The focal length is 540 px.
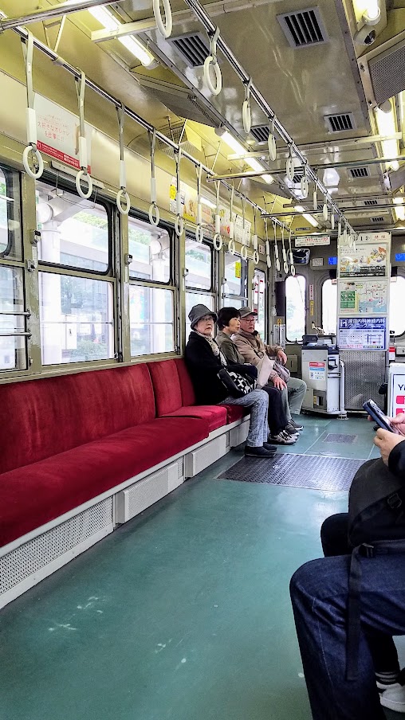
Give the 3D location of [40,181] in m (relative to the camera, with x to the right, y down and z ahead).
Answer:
(-1.09, -1.20, 3.62)

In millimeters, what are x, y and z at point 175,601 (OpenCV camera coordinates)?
(-127, 1149, 2559)

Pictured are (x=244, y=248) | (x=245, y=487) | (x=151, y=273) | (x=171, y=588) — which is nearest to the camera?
(x=171, y=588)

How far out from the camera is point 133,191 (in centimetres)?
475

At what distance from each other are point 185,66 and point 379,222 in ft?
20.9

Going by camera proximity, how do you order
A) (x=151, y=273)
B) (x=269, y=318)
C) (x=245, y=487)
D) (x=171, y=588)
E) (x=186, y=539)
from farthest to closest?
(x=269, y=318) > (x=151, y=273) > (x=245, y=487) > (x=186, y=539) > (x=171, y=588)

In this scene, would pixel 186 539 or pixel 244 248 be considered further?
pixel 244 248

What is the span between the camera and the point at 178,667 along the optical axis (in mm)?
2055

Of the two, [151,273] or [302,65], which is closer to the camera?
[302,65]

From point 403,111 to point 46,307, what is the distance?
147 inches

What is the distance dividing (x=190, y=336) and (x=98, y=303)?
143cm

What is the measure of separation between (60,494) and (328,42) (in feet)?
9.52

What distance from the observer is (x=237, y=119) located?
4.06 meters

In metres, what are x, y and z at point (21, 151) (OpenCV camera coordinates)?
(-1.12, -1.29, 3.33)

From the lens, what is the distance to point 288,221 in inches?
366

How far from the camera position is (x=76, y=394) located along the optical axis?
3.68 m

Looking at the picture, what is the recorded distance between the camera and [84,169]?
9.91 ft

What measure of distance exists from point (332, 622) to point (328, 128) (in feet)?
13.3

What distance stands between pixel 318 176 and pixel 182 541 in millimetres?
4279

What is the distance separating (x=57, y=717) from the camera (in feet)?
5.87

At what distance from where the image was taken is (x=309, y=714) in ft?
5.95

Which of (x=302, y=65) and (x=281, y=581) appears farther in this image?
(x=302, y=65)

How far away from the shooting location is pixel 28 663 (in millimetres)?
2090
